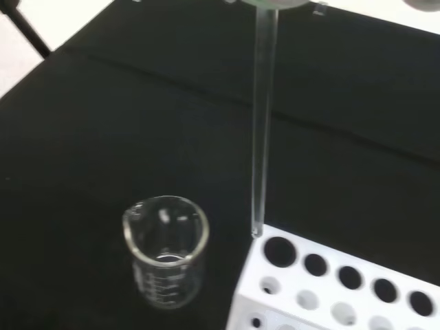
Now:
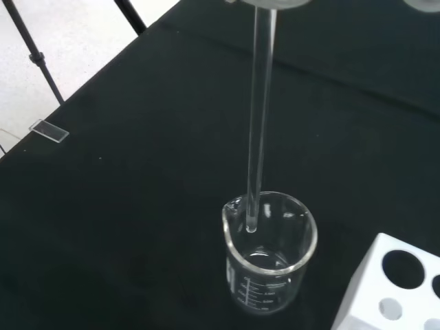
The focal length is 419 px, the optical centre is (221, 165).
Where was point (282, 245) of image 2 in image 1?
[182, 245]
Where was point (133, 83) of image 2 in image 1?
[38, 105]
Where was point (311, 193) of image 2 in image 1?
[212, 198]
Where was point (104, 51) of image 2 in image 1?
[11, 74]
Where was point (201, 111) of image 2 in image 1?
[109, 129]
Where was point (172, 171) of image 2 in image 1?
[81, 187]
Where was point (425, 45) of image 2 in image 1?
[306, 64]
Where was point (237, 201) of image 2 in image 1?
[138, 206]
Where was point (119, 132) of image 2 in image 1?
[26, 153]
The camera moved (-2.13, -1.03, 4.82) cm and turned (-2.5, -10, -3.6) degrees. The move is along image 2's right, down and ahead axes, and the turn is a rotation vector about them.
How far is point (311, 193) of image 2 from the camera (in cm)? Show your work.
Match in image 1: (212, 198)
Lens distortion: small
Corrected for the turn = (212, 198) rotated by (2.5, 10, 3.6) degrees = (284, 182)
Disparity in x = 284 - 311 = -27 px
Pixels from centre = 284 - 221 = 63 px
Depth = (focal length * move right - pixels from centre * move ahead) / disparity = (419 * (-2.13) - 63 * 4.82) / (-27) = (-892.47 - 303.66) / (-27) = -1196.13 / (-27) = 44.3 cm
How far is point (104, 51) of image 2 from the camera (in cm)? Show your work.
Match in image 1: (11, 74)
Lens distortion: small
Corrected for the turn = (11, 74) rotated by (2.5, 10, 3.6) degrees = (100, 51)
Disparity in x = 100 - 104 = -4 px, too small to triangulate
Depth ~ 193.9 cm
